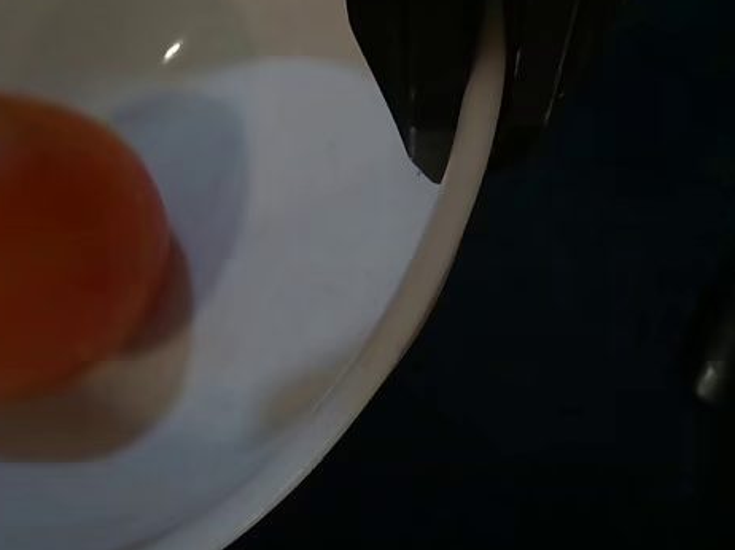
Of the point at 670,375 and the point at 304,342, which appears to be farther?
the point at 670,375

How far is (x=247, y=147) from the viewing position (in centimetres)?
15.0

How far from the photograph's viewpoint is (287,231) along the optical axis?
0.449 ft

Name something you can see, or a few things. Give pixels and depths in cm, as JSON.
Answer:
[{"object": "white bowl", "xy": [143, 458], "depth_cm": 12.8}]

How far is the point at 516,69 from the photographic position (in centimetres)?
7.1

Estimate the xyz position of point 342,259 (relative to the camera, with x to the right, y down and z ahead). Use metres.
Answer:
(-0.005, -0.003, 0.125)

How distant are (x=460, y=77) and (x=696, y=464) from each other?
58.4cm

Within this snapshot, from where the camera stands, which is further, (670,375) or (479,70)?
(670,375)

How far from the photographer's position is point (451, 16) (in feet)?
0.221

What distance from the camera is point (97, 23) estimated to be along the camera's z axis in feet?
0.533

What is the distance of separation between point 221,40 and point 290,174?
0.148 feet

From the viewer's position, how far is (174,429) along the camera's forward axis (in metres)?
0.131

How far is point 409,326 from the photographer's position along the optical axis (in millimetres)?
78

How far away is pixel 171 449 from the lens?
0.128 metres

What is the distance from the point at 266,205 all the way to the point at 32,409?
0.210 ft

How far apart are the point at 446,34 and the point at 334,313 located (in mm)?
65

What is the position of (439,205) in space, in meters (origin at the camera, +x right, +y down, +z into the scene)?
(0.009, -0.009, 0.080)

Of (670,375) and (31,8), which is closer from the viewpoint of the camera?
(31,8)
